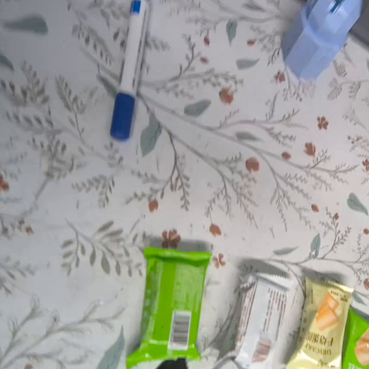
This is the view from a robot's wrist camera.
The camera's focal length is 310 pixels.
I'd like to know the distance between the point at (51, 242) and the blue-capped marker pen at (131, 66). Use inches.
around 6.1 in
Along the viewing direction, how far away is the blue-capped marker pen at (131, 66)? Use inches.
around 12.3 in
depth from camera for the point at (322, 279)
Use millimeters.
around 286 mm
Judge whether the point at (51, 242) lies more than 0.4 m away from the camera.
no
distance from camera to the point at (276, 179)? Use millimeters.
around 312 mm
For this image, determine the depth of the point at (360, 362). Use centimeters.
around 25.0 cm
